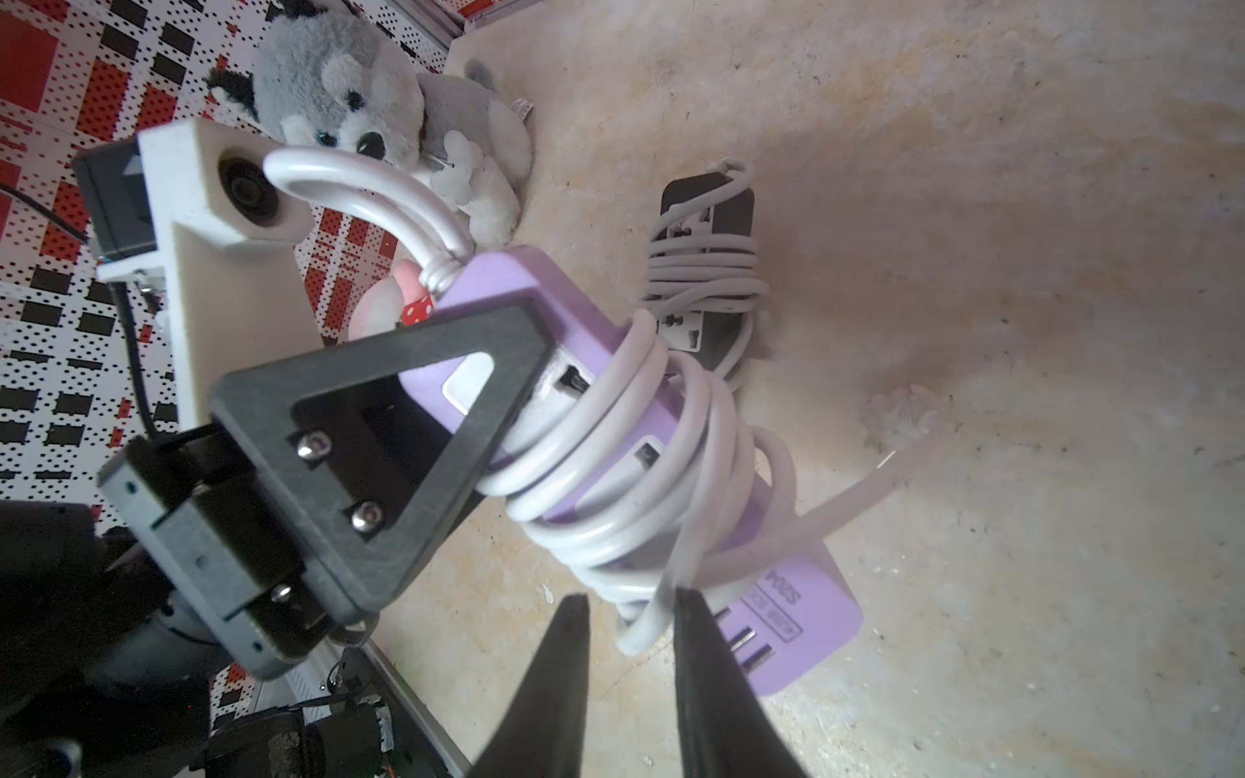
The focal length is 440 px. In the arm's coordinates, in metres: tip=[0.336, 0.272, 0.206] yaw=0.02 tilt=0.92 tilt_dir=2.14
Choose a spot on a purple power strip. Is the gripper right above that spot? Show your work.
Purple power strip: pixel (801, 626)
Where the gripper would land: (726, 597)
Offset right in the picture ≈ 0.019 m
Offset up in the picture ≈ -0.008 m
Picture right, in the arm's axes = (cos(yaw), sin(yaw)) = (cos(0.02), sin(0.02)) = (1.000, 0.020)
Picture up, in the arm's axes = (-sin(yaw), cos(yaw)) = (-0.020, 1.000)
Move = offset right · picture right + offset up · picture up = 0.019 · (1.000, 0.020) + (-0.008) · (-0.020, 1.000) = (0.019, -0.008) m
New position = tip + move = (0.336, 0.272) + (0.019, -0.008) = (0.355, 0.264) m
Length of the move = √(0.019² + (-0.008)²) = 0.021 m
Lined up (within 0.02 m)? 0.021 ≥ 0.02, so no
